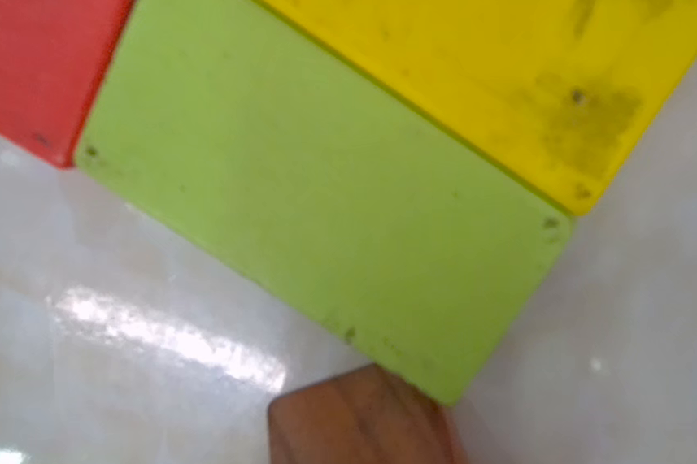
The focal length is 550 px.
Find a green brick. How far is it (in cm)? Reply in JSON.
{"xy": [240, 133], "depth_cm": 7.0}
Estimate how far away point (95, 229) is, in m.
0.091
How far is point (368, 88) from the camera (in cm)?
6.8
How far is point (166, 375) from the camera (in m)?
0.096
